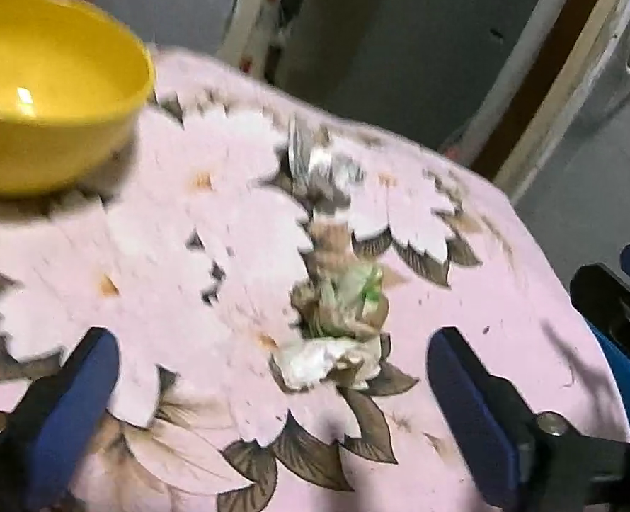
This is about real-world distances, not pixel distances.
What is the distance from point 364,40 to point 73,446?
3.598ft

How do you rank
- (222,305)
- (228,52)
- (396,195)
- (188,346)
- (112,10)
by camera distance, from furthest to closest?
1. (228,52)
2. (112,10)
3. (396,195)
4. (222,305)
5. (188,346)

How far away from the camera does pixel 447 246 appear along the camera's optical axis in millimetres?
274

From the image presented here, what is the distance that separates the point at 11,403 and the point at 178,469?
0.059 meters

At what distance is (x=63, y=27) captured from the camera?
0.200 metres

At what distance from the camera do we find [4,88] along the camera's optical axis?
19.2cm

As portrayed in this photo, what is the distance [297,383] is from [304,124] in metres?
0.182

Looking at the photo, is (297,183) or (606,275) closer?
(606,275)

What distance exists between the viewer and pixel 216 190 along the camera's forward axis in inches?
9.07

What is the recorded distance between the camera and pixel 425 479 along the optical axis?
0.159 m

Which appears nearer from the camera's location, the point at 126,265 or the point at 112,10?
the point at 126,265

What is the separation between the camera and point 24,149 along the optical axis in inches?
5.27

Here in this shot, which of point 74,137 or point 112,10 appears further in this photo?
point 112,10

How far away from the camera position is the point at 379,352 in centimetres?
20.6

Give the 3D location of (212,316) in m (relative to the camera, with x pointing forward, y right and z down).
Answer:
(0.182, -0.044, 0.026)

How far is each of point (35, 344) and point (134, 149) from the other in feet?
0.447

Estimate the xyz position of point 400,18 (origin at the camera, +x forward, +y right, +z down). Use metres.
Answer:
(0.964, 0.229, -0.588)

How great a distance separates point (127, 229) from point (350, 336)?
11.4 cm

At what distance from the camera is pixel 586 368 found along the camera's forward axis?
252 millimetres

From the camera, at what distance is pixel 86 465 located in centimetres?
10.9

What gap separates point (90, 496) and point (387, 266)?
7.61 inches

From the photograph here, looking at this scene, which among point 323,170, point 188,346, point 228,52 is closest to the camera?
point 188,346

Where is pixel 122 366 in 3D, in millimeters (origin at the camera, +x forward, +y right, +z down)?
(142, -68, 41)
